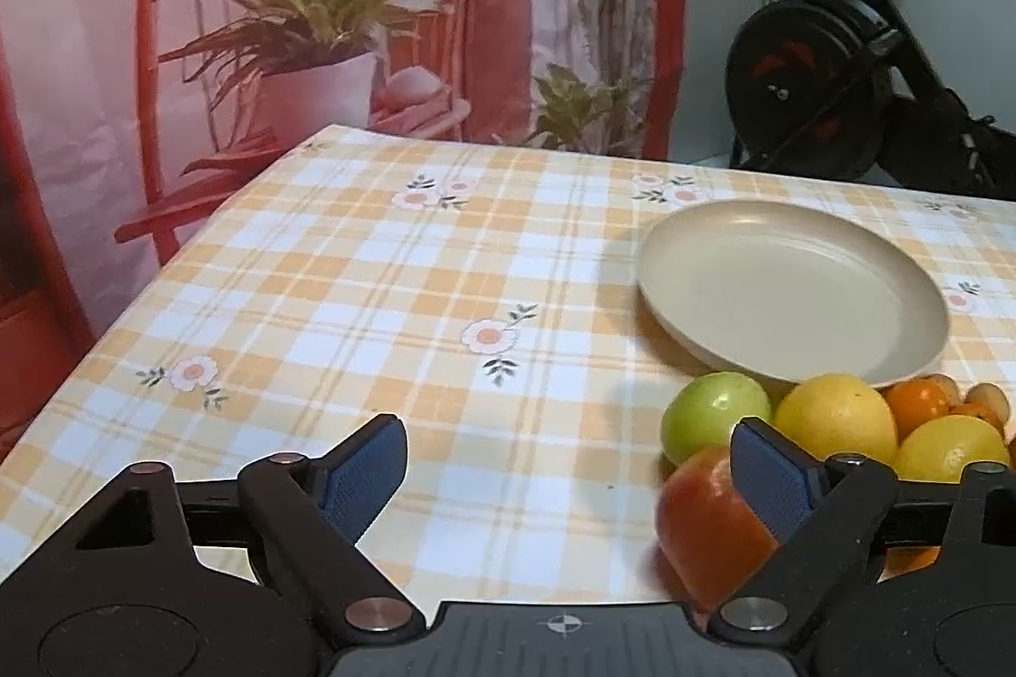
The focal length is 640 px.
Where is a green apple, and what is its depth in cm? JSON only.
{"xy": [704, 411], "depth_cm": 25.0}
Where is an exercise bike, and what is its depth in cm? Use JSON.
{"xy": [814, 103], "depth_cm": 137.3}
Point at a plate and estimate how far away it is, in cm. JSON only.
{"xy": [780, 292], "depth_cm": 38.5}
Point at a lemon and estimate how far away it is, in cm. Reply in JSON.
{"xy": [827, 415], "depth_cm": 23.4}
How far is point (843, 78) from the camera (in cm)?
127.5
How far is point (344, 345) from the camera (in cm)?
33.3
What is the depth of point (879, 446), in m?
0.227
